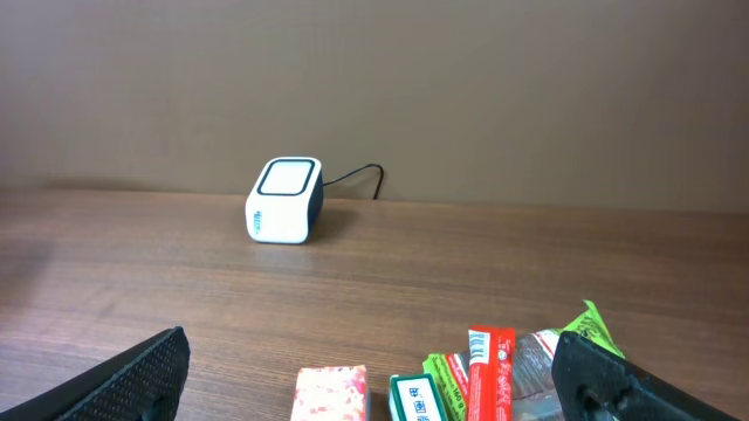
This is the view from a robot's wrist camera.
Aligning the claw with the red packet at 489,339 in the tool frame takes 8.5 cm right and 12.8 cm down.
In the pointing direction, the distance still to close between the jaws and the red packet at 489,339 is 13.9 cm.
